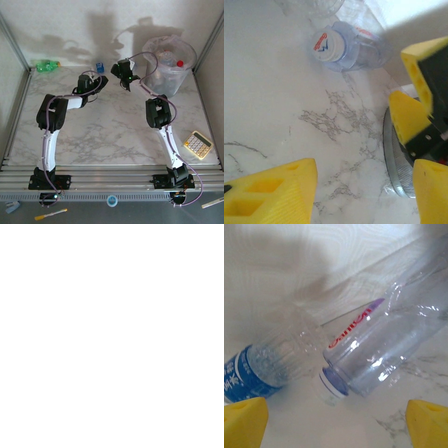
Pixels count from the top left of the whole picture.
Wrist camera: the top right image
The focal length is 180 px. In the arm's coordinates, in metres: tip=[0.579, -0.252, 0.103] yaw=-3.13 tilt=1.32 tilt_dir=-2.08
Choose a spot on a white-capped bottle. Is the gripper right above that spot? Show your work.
White-capped bottle: at (340, 46)
Going straight down, the gripper lands at: (260, 176)
Error right in the picture ≈ 0.015 m
Error up in the picture ≈ 0.122 m
Picture right, in the arm's axes = (cos(yaw), sin(yaw)) = (cos(-3.13), sin(-3.13)) = (-1.000, -0.012)
Picture up, in the arm's axes = (-sin(yaw), cos(yaw)) = (0.012, -1.000)
Move = error right * picture right + error up * picture up = 0.015 * (-1.000, -0.012) + 0.122 * (0.012, -1.000) = (-0.014, -0.122) m
Target = tip + move = (0.579, -0.252) + (-0.014, -0.122) = (0.565, -0.374) m
Distance to move = sqrt((-0.014)^2 + (-0.122)^2) = 0.123 m
Lined up (within 0.02 m)? 0.123 >= 0.02, so no
